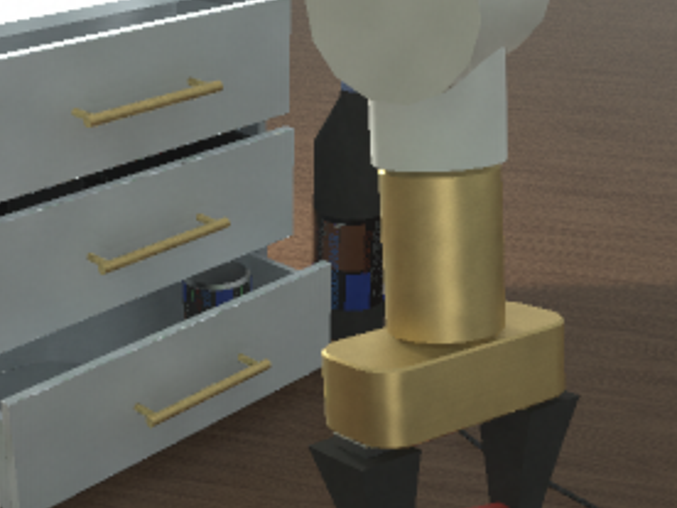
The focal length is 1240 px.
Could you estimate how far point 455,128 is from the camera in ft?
1.629

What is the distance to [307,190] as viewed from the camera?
6.283ft

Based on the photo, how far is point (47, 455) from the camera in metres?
1.110

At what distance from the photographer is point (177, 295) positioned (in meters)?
1.415

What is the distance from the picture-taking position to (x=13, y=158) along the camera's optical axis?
3.504 ft

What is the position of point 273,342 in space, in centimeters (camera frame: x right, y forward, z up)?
(-6.9, 130.6, -9.3)

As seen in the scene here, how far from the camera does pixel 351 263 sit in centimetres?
142.7

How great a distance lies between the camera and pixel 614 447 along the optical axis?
4.162ft

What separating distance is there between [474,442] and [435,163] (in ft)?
2.636

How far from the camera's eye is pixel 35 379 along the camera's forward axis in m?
1.269

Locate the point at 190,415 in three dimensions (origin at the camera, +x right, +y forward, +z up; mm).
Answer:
(-149, 1240, -162)

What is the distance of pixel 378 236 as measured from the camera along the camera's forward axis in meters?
1.429

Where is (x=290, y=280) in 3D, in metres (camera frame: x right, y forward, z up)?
(-0.050, 1.298, -0.028)
